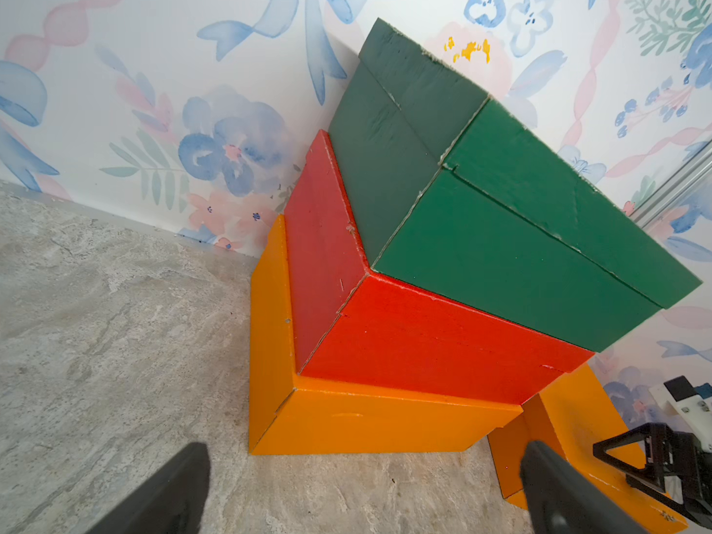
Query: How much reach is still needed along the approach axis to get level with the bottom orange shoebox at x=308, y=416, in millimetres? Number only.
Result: 151
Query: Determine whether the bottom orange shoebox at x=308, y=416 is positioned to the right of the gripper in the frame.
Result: no
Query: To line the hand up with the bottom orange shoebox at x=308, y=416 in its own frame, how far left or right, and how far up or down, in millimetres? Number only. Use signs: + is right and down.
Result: [-56, 163]
